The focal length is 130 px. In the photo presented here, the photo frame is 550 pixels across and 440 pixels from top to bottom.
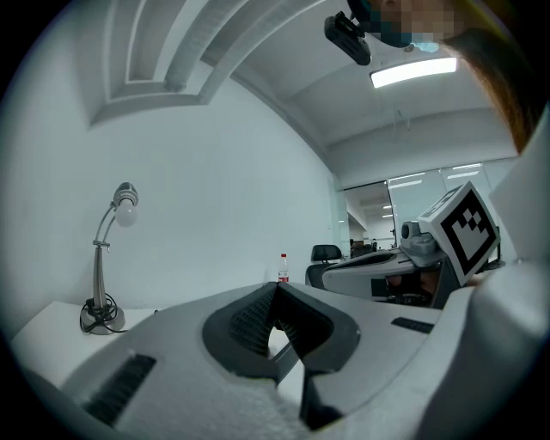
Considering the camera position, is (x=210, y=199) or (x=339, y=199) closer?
(x=210, y=199)

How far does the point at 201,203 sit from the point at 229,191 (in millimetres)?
179

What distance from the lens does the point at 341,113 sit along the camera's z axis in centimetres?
191.0

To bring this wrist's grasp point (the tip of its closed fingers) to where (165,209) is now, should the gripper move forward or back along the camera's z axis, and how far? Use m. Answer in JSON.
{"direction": "forward", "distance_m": 0.339}

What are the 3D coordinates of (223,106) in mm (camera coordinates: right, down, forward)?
(-362, -792, 701)

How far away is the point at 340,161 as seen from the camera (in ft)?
8.717

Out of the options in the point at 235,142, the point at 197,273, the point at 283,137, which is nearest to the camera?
the point at 197,273

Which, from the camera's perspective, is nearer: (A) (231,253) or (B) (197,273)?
(B) (197,273)

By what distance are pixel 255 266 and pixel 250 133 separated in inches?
37.19

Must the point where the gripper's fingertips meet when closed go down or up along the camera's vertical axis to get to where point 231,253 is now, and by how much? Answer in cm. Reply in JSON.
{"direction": "down", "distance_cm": 13.2}

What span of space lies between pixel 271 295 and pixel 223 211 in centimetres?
63.2

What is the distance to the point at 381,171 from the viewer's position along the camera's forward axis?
2136 mm

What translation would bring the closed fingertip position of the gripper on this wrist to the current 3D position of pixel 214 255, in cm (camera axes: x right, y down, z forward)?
(-30.8, 12.5, 47.8)

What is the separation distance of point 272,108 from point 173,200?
5.595ft

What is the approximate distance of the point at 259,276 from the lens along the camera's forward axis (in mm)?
771

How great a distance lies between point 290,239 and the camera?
1.057 metres

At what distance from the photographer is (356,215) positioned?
393.3 cm

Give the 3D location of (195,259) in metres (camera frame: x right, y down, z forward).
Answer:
(-0.362, 0.180, 0.518)

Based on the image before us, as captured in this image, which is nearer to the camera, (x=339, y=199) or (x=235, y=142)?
(x=235, y=142)

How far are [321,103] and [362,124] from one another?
1060mm

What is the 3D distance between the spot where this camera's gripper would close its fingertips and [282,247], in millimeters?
870

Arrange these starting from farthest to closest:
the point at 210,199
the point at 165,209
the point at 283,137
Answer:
the point at 283,137 → the point at 210,199 → the point at 165,209

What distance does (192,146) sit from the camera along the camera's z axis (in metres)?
0.552

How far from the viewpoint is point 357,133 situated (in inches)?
92.30

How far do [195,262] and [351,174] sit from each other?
3060 mm

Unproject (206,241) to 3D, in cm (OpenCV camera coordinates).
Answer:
(-32.8, 10.8, 56.9)

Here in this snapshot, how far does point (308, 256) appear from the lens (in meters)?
1.252
